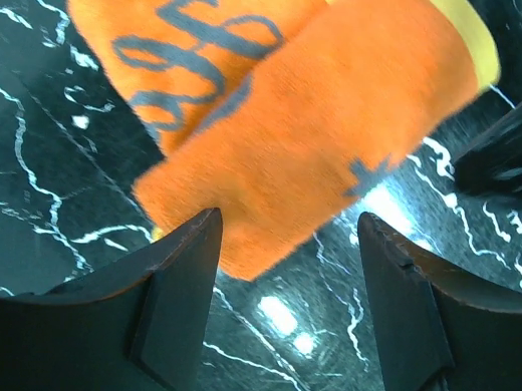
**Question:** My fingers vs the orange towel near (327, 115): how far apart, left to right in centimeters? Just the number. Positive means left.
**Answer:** -1.5

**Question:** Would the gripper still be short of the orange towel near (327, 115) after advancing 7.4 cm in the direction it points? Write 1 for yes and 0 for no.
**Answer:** 0

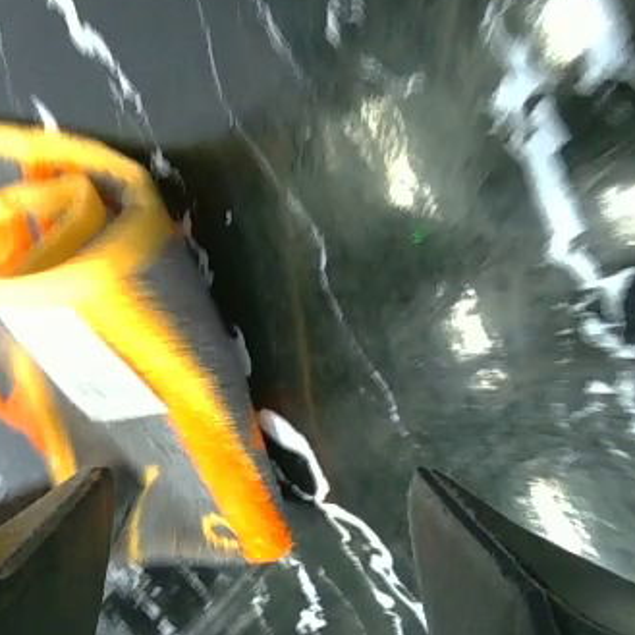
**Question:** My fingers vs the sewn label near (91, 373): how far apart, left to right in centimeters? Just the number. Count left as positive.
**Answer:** +4.7

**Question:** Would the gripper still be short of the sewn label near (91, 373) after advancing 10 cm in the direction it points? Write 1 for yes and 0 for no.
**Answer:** 0

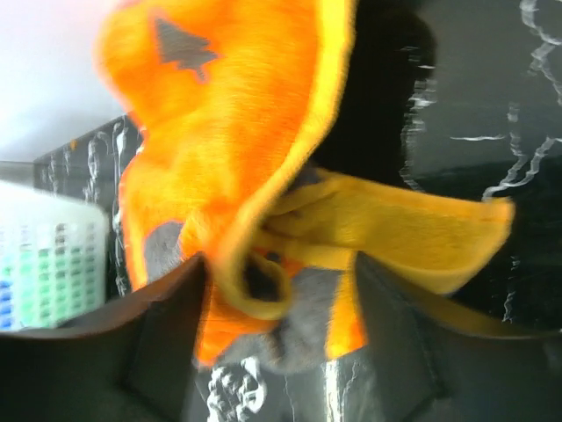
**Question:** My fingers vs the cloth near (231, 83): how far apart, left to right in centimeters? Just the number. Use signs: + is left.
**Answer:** +1.9

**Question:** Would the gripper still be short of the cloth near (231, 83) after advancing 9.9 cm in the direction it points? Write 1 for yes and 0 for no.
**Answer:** 0

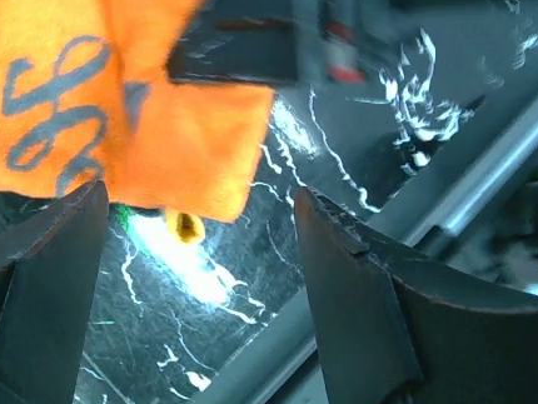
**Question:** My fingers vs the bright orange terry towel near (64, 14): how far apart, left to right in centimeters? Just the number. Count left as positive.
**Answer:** +6.7

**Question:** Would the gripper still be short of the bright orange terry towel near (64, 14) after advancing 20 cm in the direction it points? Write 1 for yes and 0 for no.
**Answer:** 0

